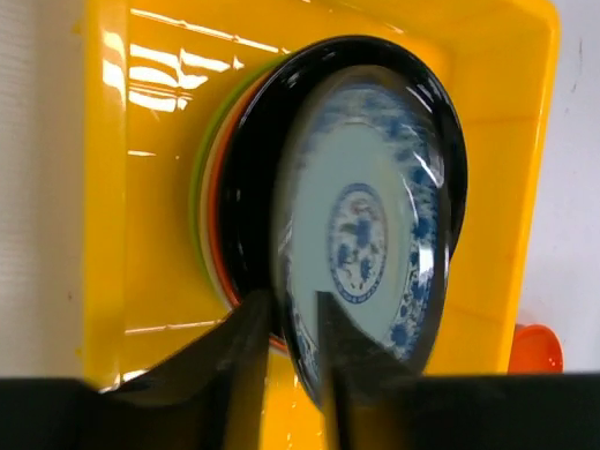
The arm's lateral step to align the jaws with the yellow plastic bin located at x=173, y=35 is 2 in left.
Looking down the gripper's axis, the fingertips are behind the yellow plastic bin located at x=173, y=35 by 4 in.
